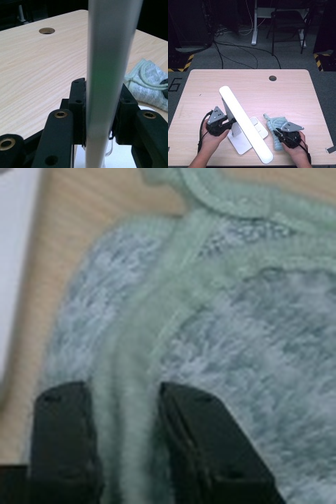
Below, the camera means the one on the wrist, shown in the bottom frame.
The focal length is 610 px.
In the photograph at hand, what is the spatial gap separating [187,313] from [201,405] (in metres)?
0.02

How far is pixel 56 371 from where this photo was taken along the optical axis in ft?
0.33

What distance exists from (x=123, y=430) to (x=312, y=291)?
0.123 feet

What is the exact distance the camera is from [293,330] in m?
0.10

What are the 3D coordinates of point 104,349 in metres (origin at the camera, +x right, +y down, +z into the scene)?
(-0.011, 0.002, 0.101)

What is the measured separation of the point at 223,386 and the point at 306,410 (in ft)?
0.04

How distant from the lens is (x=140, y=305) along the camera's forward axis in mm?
104

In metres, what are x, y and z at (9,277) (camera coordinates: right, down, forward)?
(-0.041, -0.015, 0.153)

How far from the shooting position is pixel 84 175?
20.0cm

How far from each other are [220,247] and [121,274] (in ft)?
0.06

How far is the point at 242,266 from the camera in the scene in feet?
0.34

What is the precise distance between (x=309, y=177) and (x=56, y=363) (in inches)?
5.53

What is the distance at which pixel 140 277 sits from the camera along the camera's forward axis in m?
0.11

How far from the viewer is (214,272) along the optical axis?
0.342ft

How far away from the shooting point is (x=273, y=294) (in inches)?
4.01

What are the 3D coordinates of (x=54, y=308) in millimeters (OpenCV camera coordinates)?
(-31, -8, 162)

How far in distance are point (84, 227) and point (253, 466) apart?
0.13 metres

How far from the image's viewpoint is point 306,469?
0.09 m
